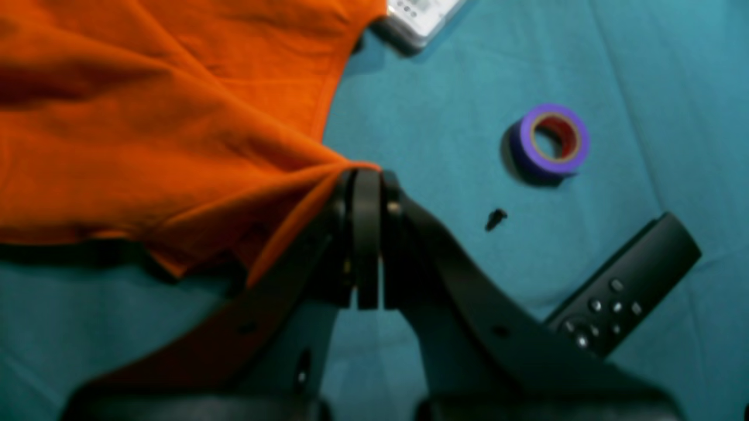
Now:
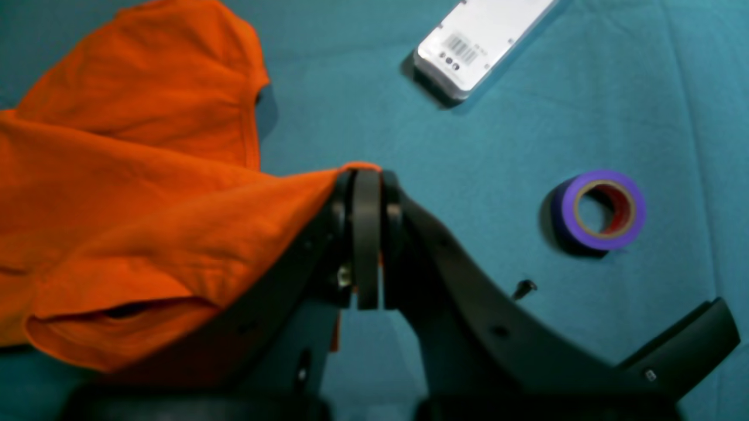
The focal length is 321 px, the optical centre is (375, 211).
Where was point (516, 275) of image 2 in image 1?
[487, 206]
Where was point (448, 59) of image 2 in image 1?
[406, 8]
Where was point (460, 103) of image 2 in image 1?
[418, 51]
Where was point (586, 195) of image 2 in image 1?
[538, 127]
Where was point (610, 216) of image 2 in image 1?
[560, 147]
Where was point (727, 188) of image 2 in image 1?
[649, 121]
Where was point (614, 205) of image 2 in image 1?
[563, 136]
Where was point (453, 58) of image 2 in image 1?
[410, 7]
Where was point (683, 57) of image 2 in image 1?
[598, 17]
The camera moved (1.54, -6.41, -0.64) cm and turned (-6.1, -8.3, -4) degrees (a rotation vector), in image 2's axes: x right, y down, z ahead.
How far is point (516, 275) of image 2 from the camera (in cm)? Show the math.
Same point in image 1: (487, 206)
Lens distortion: small
Without the rotation = (487, 206) rotated by (6.1, 8.3, 4) degrees = (545, 180)
Parallax in y = 180 - 275 = -95 px
Pixels from centre = 180 - 211 = -31 px
Depth = (focal length * move down - pixels from centre * move ahead) / parallax = (321 * (-6.41) - (-31) * (-0.64)) / (-95) = (-2057.61 - 19.84) / (-95) = -2077.45 / (-95) = 21.9 cm
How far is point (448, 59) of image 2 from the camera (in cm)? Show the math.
Same point in image 1: (406, 8)
Lens distortion: small
Without the rotation = (406, 8) rotated by (6.1, 8.3, 4) degrees = (476, -46)
Parallax in y = -46 - 59 = -105 px
Pixels from centre = -46 - 211 = -257 px
Depth = (focal length * move down - pixels from centre * move ahead) / parallax = (321 * (-6.41) - (-257) * (-0.64)) / (-105) = (-2057.61 - 164.48) / (-105) = -2222.09 / (-105) = 21.2 cm
